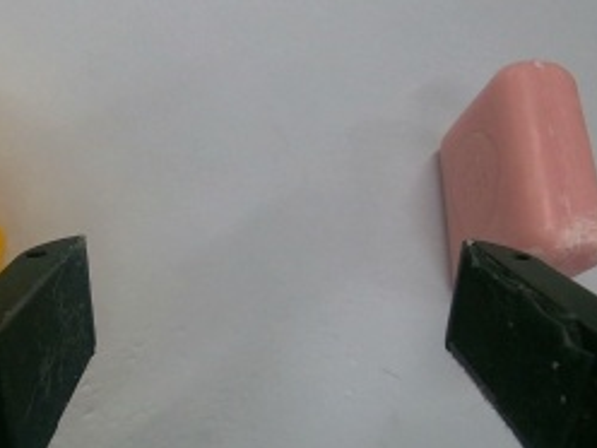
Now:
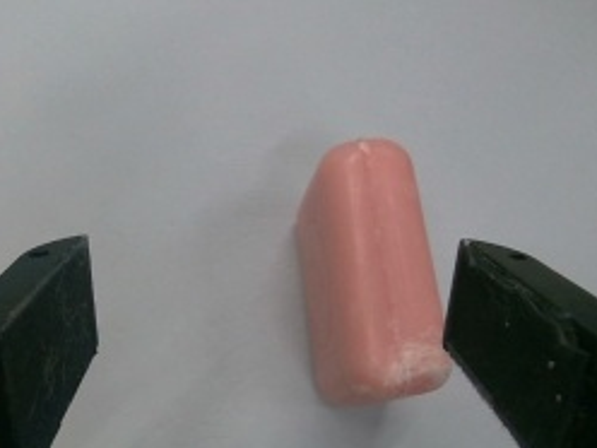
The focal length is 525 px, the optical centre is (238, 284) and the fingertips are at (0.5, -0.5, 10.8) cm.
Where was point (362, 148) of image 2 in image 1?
[536, 65]
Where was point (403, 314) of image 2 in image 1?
[573, 195]
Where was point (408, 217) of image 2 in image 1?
[575, 123]
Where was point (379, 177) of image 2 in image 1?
[551, 89]
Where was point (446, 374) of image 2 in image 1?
out of view
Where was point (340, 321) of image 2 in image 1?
[510, 200]
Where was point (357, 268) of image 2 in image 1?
[532, 155]
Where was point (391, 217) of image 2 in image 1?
[561, 122]
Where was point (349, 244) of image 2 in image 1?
[524, 136]
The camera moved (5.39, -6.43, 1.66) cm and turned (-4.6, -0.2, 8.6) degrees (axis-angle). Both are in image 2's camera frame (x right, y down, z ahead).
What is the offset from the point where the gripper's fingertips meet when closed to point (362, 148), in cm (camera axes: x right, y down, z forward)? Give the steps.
In image 1: (536, 65)
Lens distortion: small
Corrected for the turn = (536, 65) rotated by (4.6, 0.2, -8.6) degrees = (510, -32)
Disparity in y = -32 − 148 = -180 px
Pixels from centre = -32 − 284 = -316 px
Depth = (focal length × move down − pixels from centre × move ahead) / disparity = (525 × (-6.43) − (-316) × 1.66) / (-180) = (-3375.75 − (-524.56)) / (-180) = -2851.19 / (-180) = 15.8 cm
Right of the camera = (x − centre x) × depth / focal length = (362 − 238) × 15.8 / 525 = 3.7 cm
Down from the camera = (y − centre y) × depth / focal length = (148 − 284) × 15.8 / 525 = -4.1 cm
From the fingertips = (right, down, depth) − fingertips = (3.7, -4.1, 15.8) − (0.5, -0.5, 10.8) = (3.2, -3.6, 5.0) cm
If I closed now, would that point be between the fingertips? no
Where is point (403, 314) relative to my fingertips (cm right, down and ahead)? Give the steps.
In image 1: (573, 195)
Lens distortion: small
Corrected for the turn = (573, 195) rotated by (4.6, 0.2, -8.6) degrees = (562, 100)
Disparity in y = 100 − 314 = -214 px
Pixels from centre = 100 − 284 = -184 px
Depth = (focal length × move down − pixels from centre × move ahead) / disparity = (525 × (-6.43) − (-184) × 1.66) / (-214) = (-3375.75 − (-305.44)) / (-214) = -3070.31 / (-214) = 14.3 cm
Right of the camera = (x − centre x) × depth / focal length = (403 − 238) × 14.3 / 525 = 4.5 cm
Down from the camera = (y − centre y) × depth / focal length = (314 − 284) × 14.3 / 525 = 0.8 cm
From the fingertips = (right, down, depth) − fingertips = (4.5, 0.8, 14.3) − (0.5, -0.5, 10.8) = (4.0, 1.3, 3.5) cm
If I closed now, would that point be between the fingertips? no
